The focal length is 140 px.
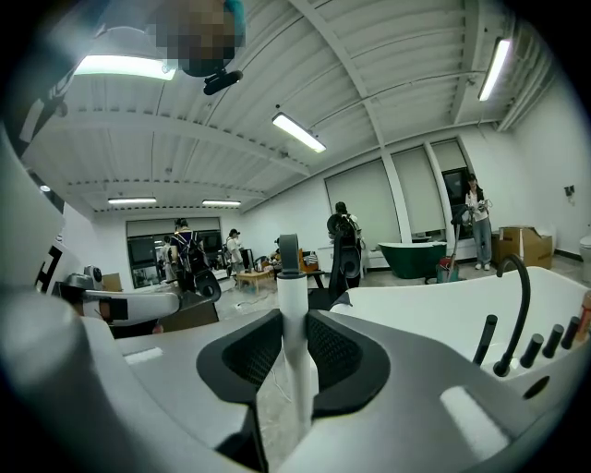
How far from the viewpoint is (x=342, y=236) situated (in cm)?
90.4

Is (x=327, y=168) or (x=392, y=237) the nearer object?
(x=392, y=237)

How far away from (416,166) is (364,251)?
2180 mm

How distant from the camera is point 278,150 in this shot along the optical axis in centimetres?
245.7

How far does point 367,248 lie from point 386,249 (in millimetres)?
915

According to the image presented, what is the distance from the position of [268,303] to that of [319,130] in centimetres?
315.4

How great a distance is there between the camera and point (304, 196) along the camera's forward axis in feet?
12.701

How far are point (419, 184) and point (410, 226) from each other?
35.73 inches

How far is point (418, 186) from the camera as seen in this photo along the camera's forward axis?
2173 millimetres

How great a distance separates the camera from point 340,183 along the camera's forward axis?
325.2cm

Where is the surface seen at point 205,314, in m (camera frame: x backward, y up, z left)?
(-0.621, -0.408, 0.489)

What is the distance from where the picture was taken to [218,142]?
160.8cm

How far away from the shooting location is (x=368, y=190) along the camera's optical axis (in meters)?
2.868

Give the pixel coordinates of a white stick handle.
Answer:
(294, 305)

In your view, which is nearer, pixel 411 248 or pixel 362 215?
pixel 411 248

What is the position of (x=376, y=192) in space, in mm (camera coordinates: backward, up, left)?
(-2773, 1058, -1816)

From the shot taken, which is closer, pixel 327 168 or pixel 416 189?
pixel 416 189

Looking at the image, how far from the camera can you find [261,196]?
174.69 inches
